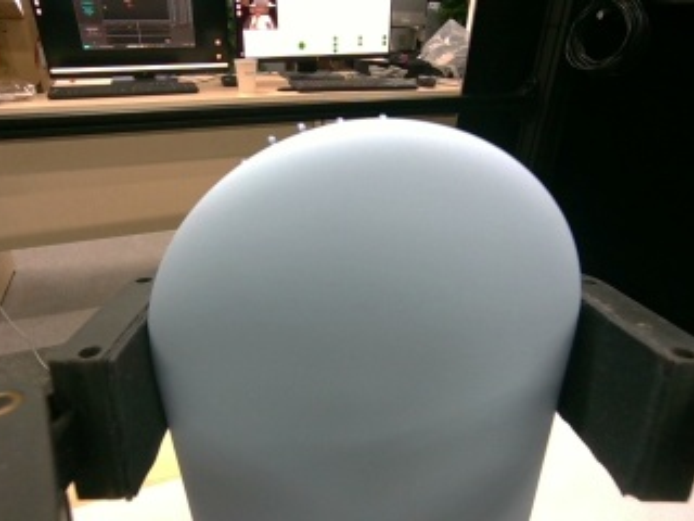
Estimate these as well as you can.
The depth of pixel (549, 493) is 0.38 meters.
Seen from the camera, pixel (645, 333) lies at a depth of 0.08 meters.
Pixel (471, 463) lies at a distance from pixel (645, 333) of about 0.03 meters.
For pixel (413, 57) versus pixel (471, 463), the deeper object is pixel (413, 57).
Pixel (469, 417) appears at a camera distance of 0.08 meters.
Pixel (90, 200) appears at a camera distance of 1.46 meters.
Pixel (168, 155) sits 1.49 meters from the camera.
